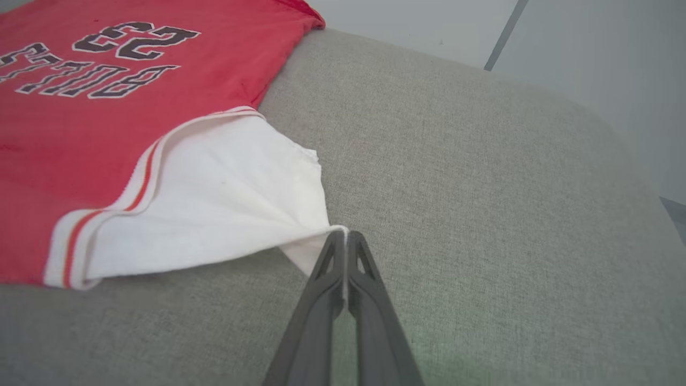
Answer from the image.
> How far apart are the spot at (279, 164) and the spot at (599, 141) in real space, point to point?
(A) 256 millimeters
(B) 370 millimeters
B
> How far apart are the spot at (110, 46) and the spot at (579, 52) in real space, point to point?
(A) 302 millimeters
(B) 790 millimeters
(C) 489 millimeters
B
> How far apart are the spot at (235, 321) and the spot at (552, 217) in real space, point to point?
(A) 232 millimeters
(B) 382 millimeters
A
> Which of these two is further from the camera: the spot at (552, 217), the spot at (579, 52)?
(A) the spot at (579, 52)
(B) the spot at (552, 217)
A
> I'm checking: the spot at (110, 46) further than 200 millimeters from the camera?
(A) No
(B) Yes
B
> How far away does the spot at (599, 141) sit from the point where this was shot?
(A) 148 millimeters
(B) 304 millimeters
B
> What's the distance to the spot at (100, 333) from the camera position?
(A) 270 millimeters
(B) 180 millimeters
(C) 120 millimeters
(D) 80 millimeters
C
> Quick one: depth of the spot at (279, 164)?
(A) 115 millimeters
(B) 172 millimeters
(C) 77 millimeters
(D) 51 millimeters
B
